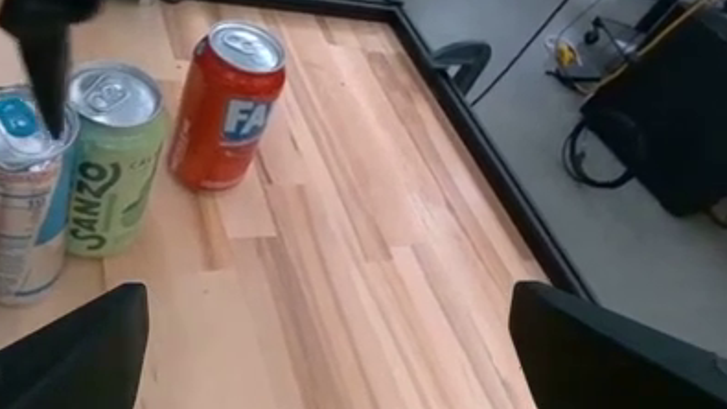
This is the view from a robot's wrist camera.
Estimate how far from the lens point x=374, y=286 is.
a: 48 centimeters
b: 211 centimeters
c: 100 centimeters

a

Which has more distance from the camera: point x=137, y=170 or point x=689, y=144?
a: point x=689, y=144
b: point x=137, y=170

a

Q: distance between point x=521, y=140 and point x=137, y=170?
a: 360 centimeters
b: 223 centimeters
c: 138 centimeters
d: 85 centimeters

b

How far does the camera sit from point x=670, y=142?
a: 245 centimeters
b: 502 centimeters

a

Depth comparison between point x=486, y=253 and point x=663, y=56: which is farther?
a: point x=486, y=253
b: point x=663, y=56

b

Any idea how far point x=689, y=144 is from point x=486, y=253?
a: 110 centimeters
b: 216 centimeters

b

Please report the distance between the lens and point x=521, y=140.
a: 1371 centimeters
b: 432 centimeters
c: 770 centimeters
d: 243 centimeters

d

